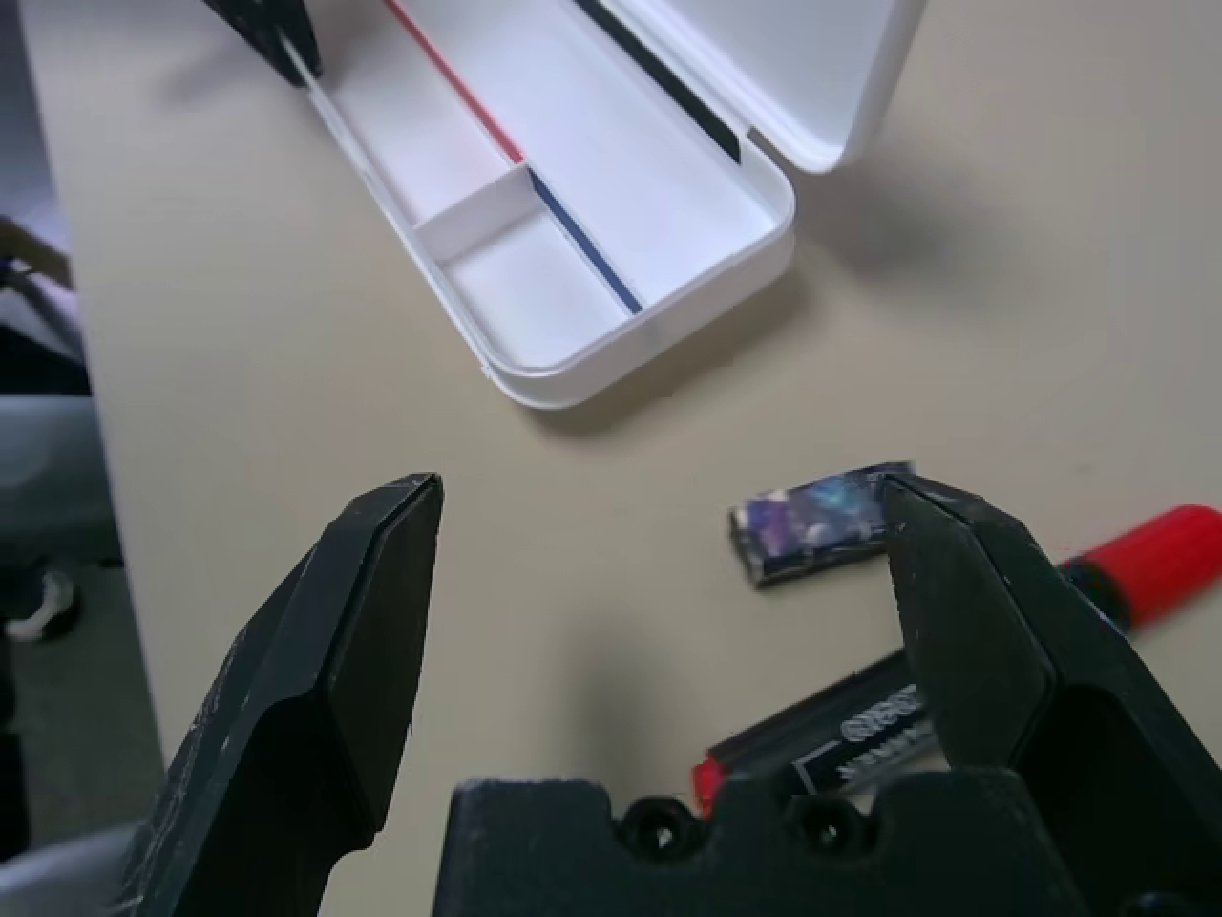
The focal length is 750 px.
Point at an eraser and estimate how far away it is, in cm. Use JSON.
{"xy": [825, 520], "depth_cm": 15.7}
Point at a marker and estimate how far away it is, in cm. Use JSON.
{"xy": [1148, 560], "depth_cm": 14.5}
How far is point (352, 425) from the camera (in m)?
0.185
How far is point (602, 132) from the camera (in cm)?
21.5
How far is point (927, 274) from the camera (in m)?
0.187
